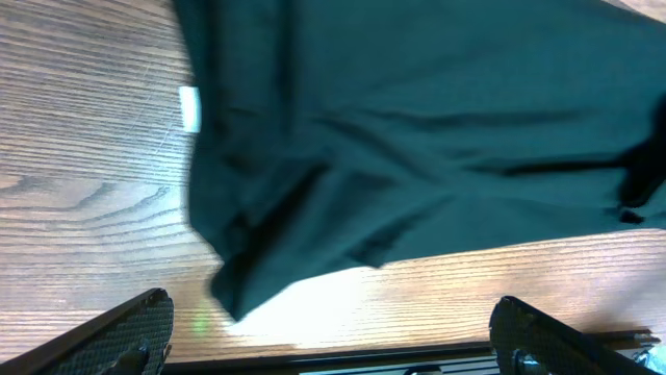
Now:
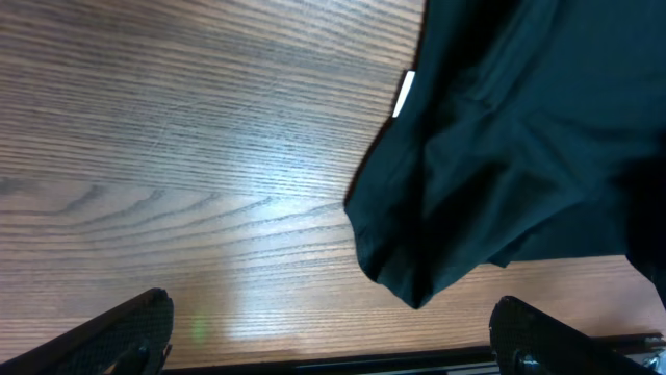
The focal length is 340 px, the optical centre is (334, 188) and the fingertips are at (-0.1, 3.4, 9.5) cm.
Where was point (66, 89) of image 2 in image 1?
[82, 94]
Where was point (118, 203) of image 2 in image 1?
[126, 200]
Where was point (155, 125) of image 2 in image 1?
[161, 127]
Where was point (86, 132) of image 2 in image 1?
[99, 134]
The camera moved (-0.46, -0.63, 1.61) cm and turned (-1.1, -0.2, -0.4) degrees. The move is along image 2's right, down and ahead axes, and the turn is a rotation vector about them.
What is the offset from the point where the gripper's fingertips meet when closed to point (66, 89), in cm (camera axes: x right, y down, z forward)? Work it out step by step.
Match in image 1: (82, 94)
Lens distortion: small
With the camera's turn undone = (82, 94) rotated by (1.1, 0.2, 0.4) degrees = (83, 85)
Disparity in x = 83 - 66 = 17 px
Pixels from centre = 83 - 334 = -251 px
Depth = (focal length * move right - pixels from centre * move ahead) / disparity = (340 * (-0.46) - (-251) * 1.61) / 17 = (-156.4 - (-404.11)) / 17 = 247.71 / 17 = 14.6 cm
Right of the camera ≈ -11.7 cm
Down from the camera ≈ -4.3 cm
From the fingertips = (right, down, depth) - fingertips = (-11.7, -4.3, 14.6) - (-0.1, 3.4, 9.5) = (-11.6, -7.7, 5.1) cm
Between the fingers? no
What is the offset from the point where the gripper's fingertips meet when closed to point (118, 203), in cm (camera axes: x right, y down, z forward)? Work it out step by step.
Match in image 1: (126, 200)
Lens distortion: small
With the camera's turn undone = (126, 200) rotated by (1.1, 0.2, 0.4) degrees = (128, 192)
Disparity in y = 192 - 203 = -11 px
Pixels from centre = 192 - 188 = 4 px
Depth = (focal length * move down - pixels from centre * move ahead) / disparity = (340 * (-0.63) - 4 * 1.61) / (-11) = (-214.2 - 6.44) / (-11) = -220.64 / (-11) = 20.1 cm
Right of the camera ≈ -13.0 cm
Down from the camera ≈ 0.9 cm
From the fingertips = (right, down, depth) - fingertips = (-13.0, 0.9, 20.1) - (-0.1, 3.4, 9.5) = (-12.9, -2.5, 10.6) cm
Between the fingers? no
